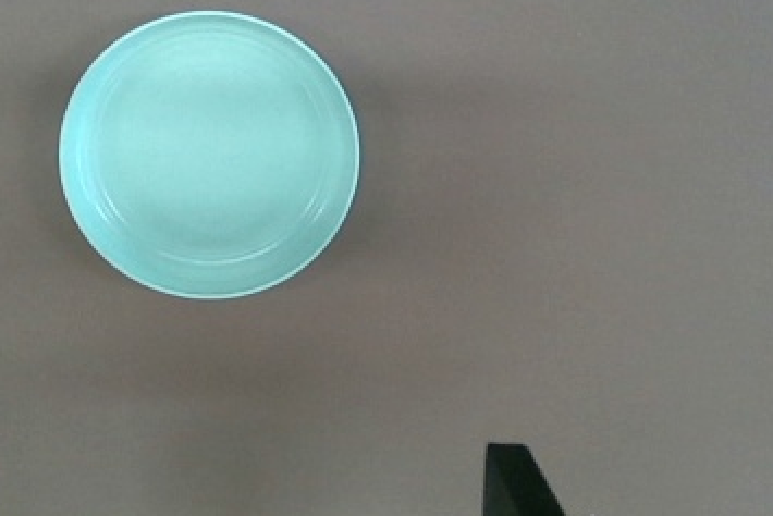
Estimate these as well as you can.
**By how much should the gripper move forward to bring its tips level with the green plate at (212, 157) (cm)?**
42.2 cm

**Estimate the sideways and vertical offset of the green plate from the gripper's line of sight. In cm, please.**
4.7 cm to the left, 1.1 cm up

